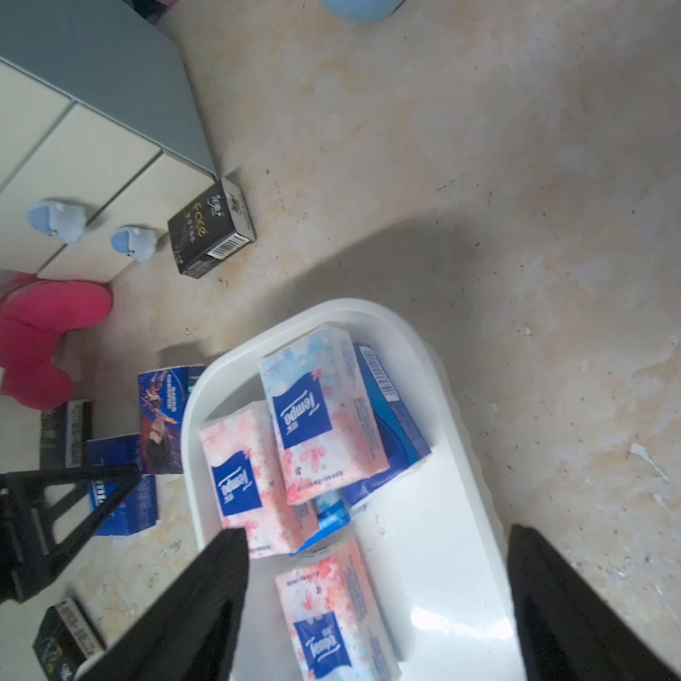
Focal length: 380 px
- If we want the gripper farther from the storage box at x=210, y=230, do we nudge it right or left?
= right
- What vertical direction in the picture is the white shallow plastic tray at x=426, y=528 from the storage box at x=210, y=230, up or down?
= down
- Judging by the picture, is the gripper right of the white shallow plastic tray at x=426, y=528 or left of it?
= left
